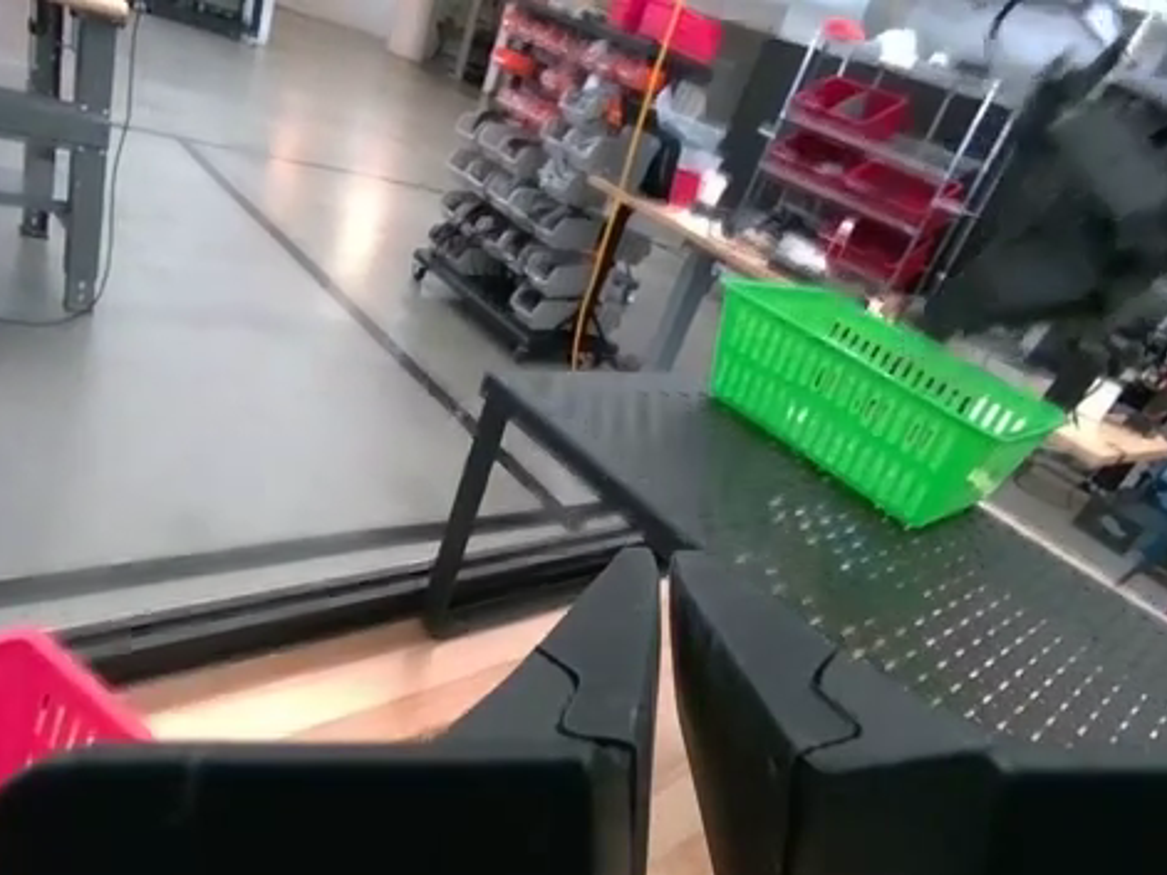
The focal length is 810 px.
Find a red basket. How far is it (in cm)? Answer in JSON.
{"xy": [843, 102], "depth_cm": 477.6}
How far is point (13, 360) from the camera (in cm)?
200.6
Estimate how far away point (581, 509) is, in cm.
223.3
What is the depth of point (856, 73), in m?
4.74
